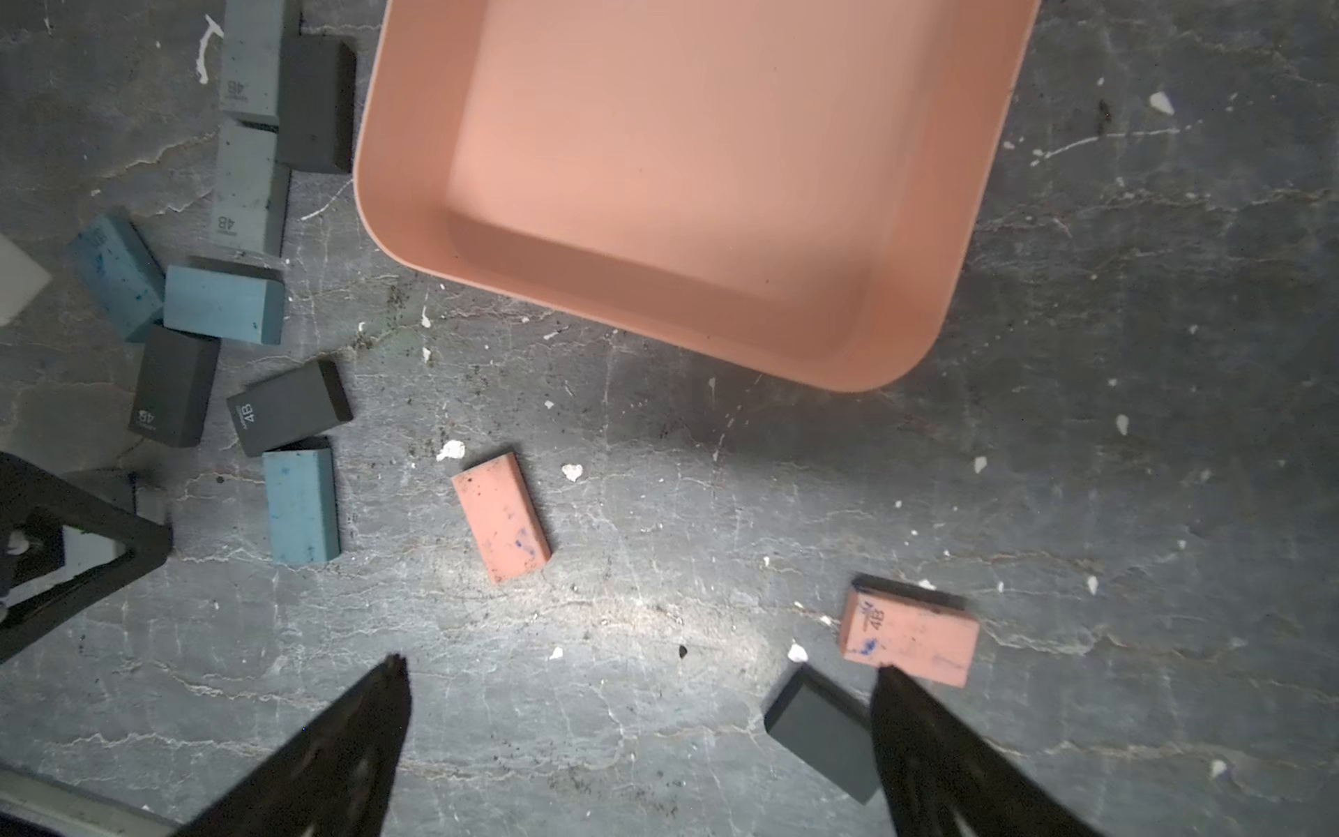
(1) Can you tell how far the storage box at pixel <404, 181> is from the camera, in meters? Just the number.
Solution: 0.164
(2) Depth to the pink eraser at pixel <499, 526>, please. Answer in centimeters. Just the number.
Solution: 18.6
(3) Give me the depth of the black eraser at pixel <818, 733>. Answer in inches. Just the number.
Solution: 7.1
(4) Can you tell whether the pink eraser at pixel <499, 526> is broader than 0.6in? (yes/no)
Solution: Yes
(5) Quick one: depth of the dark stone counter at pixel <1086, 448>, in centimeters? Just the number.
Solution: 17.6
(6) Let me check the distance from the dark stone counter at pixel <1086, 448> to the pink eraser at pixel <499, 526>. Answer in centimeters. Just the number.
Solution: 22.5
